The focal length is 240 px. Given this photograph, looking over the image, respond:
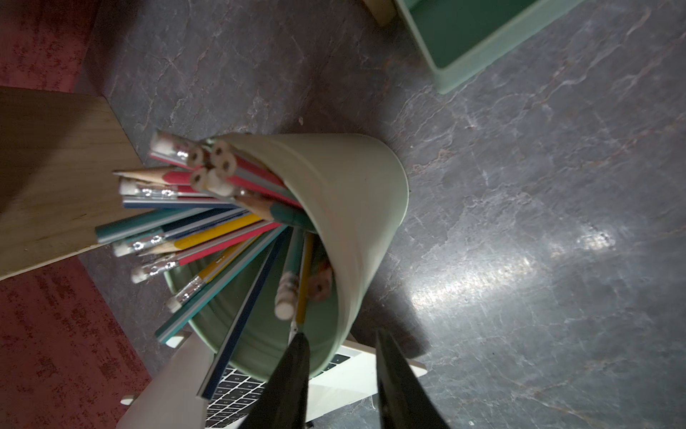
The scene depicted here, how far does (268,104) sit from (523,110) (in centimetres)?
22.9

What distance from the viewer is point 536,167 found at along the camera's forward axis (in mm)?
181

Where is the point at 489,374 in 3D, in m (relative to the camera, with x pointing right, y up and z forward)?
(0.149, -0.150, 0.237)

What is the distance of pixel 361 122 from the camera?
8.84 inches

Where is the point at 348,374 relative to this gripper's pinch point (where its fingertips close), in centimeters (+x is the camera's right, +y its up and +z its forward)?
(0.9, -10.1, 14.4)

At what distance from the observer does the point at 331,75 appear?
0.22m

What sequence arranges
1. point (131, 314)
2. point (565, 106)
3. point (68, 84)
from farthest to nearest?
point (131, 314)
point (68, 84)
point (565, 106)

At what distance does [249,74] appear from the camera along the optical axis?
0.26 m

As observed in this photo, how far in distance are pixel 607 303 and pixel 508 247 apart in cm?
7.7

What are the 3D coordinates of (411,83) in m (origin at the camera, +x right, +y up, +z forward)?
(0.060, 0.099, 0.200)

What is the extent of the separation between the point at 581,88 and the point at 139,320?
748 millimetres

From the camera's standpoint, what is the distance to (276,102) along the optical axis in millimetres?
254

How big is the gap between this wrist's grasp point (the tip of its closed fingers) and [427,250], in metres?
0.16

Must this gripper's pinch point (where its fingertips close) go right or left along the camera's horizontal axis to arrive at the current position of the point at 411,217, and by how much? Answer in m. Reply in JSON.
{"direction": "right", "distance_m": 0.068}

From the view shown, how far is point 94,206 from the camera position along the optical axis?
30.7 cm

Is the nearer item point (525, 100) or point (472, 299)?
point (525, 100)

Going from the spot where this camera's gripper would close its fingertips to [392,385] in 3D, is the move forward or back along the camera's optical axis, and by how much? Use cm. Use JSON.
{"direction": "back", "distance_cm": 2.4}

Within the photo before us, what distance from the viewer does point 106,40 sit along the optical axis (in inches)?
13.04

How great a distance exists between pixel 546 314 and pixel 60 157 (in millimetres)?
550

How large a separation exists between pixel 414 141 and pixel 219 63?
0.23 metres

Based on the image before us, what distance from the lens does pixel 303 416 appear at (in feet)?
0.27

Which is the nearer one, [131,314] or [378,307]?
[378,307]

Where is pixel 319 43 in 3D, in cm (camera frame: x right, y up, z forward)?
(-1.8, 14.4, 22.0)

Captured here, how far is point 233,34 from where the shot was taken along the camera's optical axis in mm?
252

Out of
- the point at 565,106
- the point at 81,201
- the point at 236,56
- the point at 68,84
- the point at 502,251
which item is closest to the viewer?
the point at 565,106

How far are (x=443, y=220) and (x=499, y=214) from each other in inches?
1.69

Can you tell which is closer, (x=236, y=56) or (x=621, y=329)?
(x=621, y=329)
